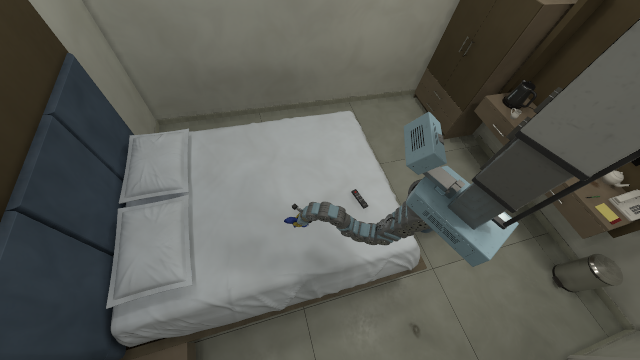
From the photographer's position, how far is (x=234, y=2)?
6.845 feet

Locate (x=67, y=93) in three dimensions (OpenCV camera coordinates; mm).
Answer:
(-1409, -483, 1396)

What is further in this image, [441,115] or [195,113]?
[441,115]

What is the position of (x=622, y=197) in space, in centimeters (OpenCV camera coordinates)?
(223.6, 12.9, 185.0)

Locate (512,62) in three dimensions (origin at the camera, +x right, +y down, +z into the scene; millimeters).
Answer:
(1792, -1094, 2330)

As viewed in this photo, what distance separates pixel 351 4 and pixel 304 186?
5.920 ft

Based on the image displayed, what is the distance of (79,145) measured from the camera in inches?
55.59

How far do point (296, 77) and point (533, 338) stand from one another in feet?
10.73

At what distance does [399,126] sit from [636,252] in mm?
2311

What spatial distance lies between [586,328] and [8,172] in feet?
12.83

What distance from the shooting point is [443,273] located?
7.376ft

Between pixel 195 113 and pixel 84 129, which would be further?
pixel 195 113

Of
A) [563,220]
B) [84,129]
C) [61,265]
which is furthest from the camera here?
[563,220]

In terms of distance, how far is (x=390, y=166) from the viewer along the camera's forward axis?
2851 millimetres

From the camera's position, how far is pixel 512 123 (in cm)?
228.6

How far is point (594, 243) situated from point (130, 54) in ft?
14.56

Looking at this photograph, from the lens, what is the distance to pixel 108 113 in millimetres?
1769

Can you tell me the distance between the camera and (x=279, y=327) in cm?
190.5

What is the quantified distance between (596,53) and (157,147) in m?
3.48

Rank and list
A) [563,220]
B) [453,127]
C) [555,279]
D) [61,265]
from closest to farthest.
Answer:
[61,265] → [555,279] → [563,220] → [453,127]

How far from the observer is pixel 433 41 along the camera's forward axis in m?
2.97

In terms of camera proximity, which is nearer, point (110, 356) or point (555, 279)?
point (110, 356)

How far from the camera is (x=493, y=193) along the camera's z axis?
680 mm
